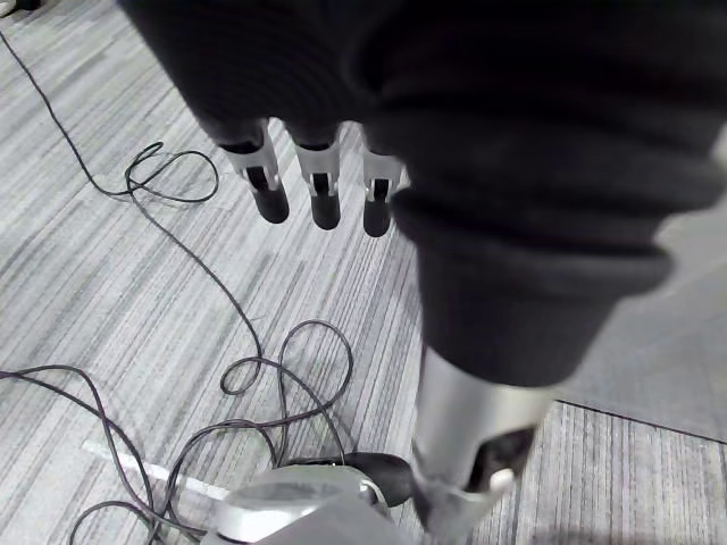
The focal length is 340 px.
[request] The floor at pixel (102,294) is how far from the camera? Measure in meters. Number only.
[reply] 0.625
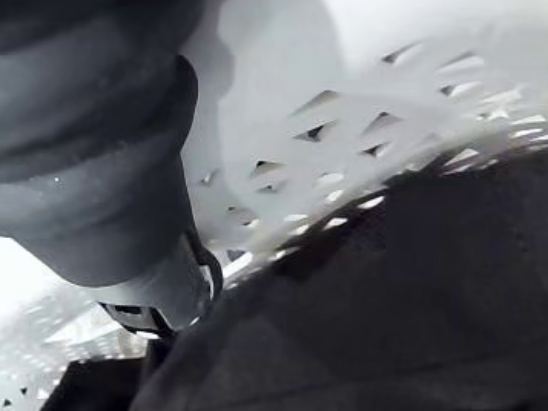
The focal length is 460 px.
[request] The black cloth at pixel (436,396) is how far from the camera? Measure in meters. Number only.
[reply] 0.108
